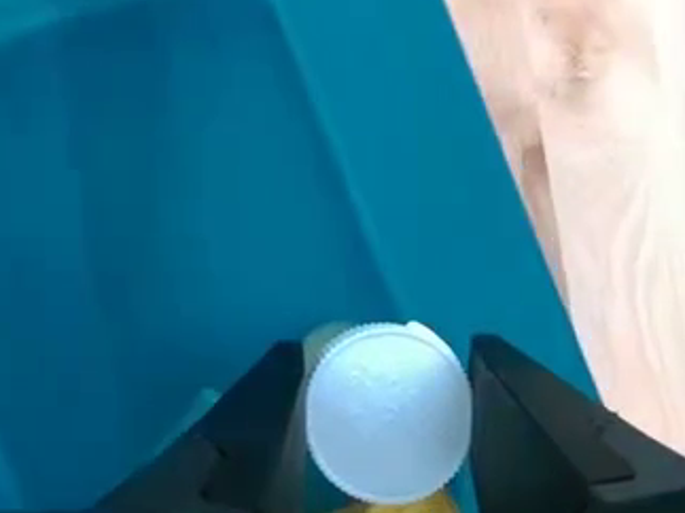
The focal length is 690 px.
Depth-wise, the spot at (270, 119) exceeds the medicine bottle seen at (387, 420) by 3.3 inches.
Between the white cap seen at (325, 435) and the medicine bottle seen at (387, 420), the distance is 0.4 inches.
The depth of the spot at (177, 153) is 7.0 inches.
